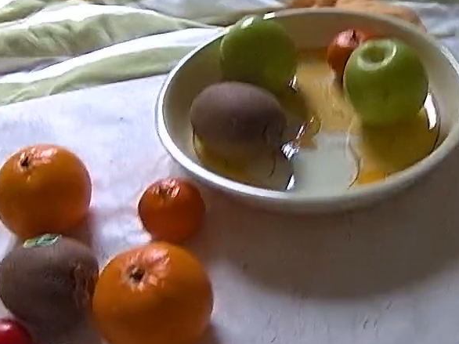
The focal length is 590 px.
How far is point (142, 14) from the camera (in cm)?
86.9
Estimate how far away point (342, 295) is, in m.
0.30
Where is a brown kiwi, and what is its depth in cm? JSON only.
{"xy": [43, 281], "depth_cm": 28.2}
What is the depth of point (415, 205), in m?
0.33
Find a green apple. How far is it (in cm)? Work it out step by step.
Position in the image: (387, 84)
Endpoints: (345, 92), (423, 69)
Span in pixels = √((423 - 345)² + (92 - 69)²) = 81 px
Actual span ≈ 5.0 cm
Depth = focal length · actual span / span in pixels = 590 · 5.0 / 81 = 36.4 cm
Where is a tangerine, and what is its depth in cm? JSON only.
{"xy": [152, 295], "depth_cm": 26.1}
